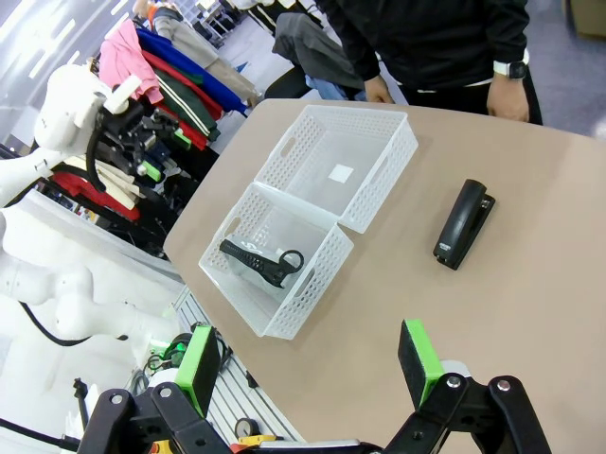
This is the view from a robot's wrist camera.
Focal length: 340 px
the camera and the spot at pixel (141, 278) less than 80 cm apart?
no
